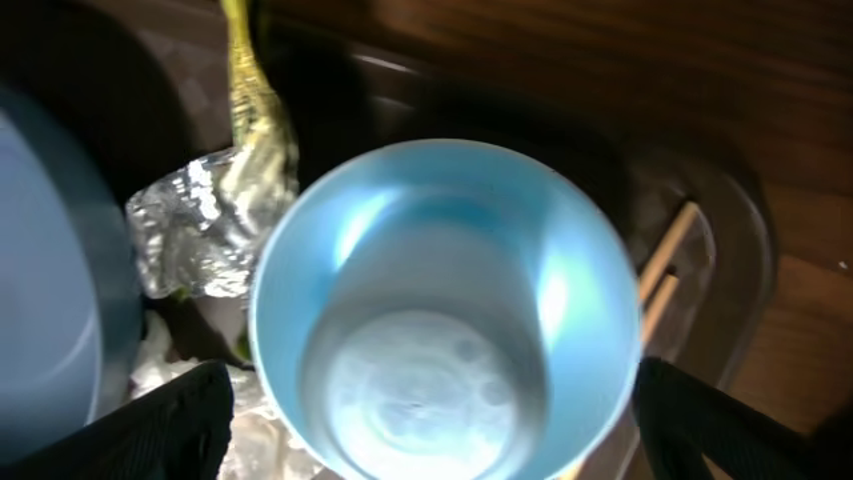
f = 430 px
(1) If you ran a tape measure from the lens to each object, which of the light-blue cup at pixel (445, 320) or the foil at pixel (205, 214) would give the smaller reading?
Solution: the light-blue cup
(2) From the camera's perspective, is 'to the left of the foil at pixel (205, 214)' a wrong description of where the light-blue cup at pixel (445, 320) is?
Solution: yes
(3) If a cord tied at the lens exactly reached the light-blue cup at pixel (445, 320), would it be too short for the foil at pixel (205, 214)?
Solution: yes
(4) With scissors working up from the picture's bottom, which of the light-blue cup at pixel (445, 320) or the foil at pixel (205, 214) do they reach first?
Solution: the light-blue cup
(5) Which way would a fan aimed from the foil at pixel (205, 214) at the light-blue cup at pixel (445, 320) push the air, left or right as seen by the camera?
Solution: right
